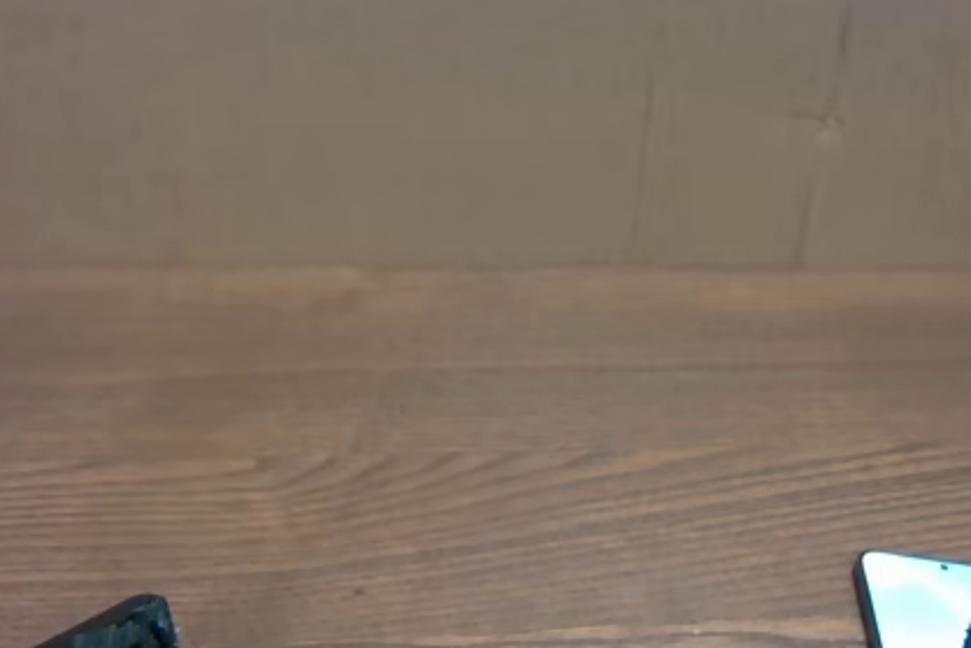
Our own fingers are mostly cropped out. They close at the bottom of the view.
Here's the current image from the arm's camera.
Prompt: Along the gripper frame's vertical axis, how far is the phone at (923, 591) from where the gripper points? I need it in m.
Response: 0.155 m down.

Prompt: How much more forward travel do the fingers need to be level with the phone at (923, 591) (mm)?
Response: Roughly 177 mm.

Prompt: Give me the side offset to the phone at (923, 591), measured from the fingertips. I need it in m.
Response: 0.161 m to the right.

